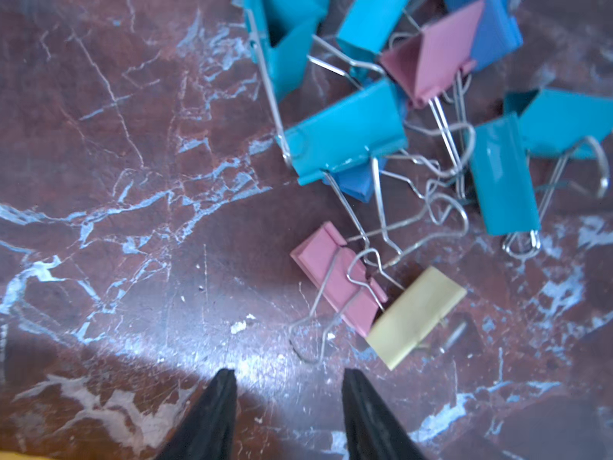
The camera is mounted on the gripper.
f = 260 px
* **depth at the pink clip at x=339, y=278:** 5 inches
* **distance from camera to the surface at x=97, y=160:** 5 inches
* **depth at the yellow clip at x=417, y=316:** 5 inches
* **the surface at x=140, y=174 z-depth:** 5 inches
